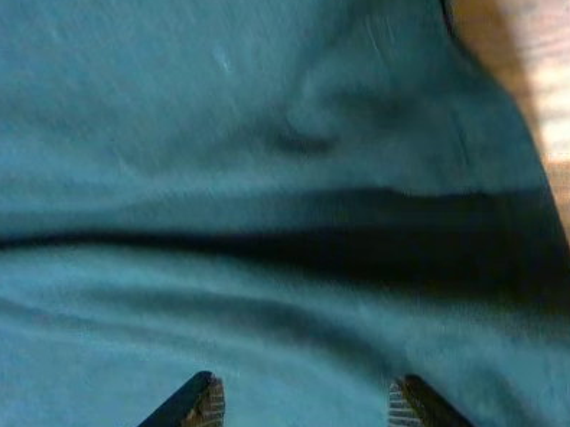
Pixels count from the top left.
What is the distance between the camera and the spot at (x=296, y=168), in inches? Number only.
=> 6.5
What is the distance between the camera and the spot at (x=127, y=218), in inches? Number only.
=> 7.9
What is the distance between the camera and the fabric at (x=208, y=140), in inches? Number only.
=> 6.8
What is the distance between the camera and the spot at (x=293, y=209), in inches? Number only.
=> 6.9
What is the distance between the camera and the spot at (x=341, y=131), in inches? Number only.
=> 6.1
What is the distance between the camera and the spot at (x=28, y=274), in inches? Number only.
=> 8.9
